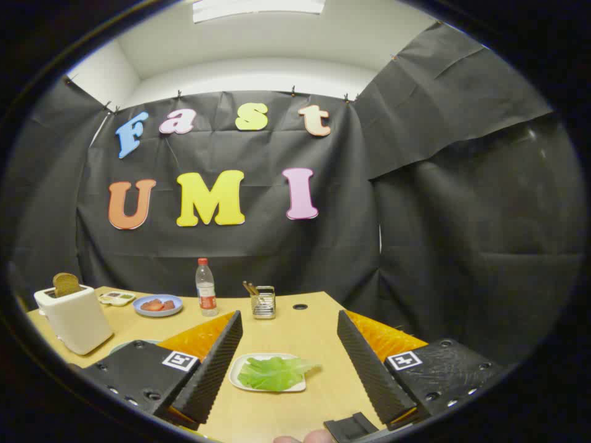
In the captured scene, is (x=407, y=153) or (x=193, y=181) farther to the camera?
(x=193, y=181)

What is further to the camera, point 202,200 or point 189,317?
point 202,200

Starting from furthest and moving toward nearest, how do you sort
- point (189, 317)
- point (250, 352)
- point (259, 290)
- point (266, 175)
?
point (266, 175)
point (259, 290)
point (189, 317)
point (250, 352)

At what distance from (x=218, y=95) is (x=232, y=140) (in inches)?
18.34

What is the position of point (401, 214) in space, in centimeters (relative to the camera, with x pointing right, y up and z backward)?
(49.7, 4.0, -83.6)

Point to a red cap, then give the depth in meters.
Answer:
(204, 262), 0.591 meters

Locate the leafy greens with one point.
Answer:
(274,373)

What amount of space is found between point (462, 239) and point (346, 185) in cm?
67.5

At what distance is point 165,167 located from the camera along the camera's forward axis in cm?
87.6

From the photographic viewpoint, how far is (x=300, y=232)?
100.8 centimetres

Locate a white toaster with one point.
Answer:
(73,317)

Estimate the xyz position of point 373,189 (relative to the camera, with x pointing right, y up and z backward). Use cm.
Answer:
(43.8, 20.9, -103.7)

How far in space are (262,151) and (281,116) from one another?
31.6 centimetres

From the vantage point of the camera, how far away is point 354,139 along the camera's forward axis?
1.07m

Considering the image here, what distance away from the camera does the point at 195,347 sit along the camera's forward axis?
0.08 meters

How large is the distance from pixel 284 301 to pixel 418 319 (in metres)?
0.61

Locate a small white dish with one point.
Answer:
(117,298)

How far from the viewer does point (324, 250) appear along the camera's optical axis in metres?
1.01

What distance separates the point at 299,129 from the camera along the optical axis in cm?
105.8

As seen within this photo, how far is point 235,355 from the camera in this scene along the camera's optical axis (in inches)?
13.26

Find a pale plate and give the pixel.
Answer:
(151, 341)

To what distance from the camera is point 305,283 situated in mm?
998

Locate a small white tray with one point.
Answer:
[234, 374]
